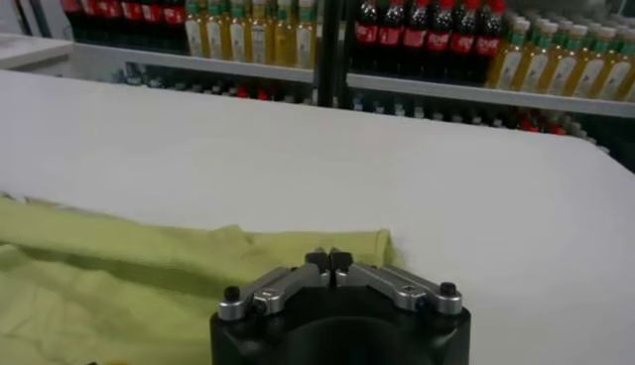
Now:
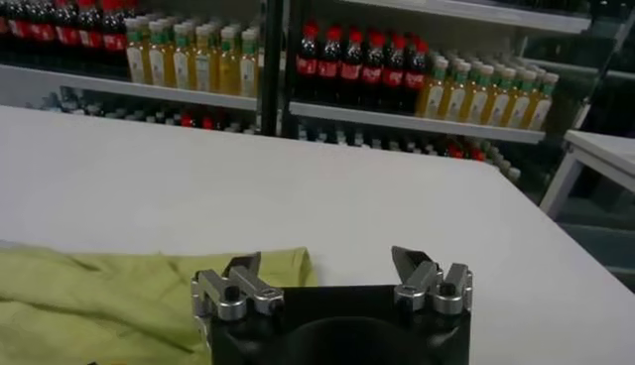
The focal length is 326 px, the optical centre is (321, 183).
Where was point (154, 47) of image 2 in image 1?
[211, 18]
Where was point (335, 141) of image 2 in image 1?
[395, 114]
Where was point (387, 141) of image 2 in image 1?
[450, 115]
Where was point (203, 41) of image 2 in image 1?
[260, 10]
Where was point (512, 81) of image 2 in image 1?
[609, 43]
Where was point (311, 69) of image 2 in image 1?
[371, 37]
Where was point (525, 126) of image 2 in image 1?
[621, 97]
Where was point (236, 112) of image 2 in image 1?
[291, 85]
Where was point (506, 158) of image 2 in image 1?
[590, 134]
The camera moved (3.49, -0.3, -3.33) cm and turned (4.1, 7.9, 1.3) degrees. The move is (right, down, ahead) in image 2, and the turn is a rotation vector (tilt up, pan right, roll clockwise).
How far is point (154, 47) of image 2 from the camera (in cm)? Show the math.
In image 1: (211, 18)
Lens distortion: small
Without the rotation = (211, 18) rotated by (-4.1, -7.9, -1.3) degrees = (159, 41)
Shift in y = 41 - 47 = -6 px, too small to triangulate
Depth ≈ 102.6 cm
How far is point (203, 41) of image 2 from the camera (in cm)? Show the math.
In image 1: (260, 10)
Lens distortion: small
Without the rotation = (260, 10) rotated by (-4.1, -7.9, -1.3) degrees = (211, 35)
Shift in x = 211 - 203 = 8 px, too small to triangulate
Depth ≈ 102.4 cm
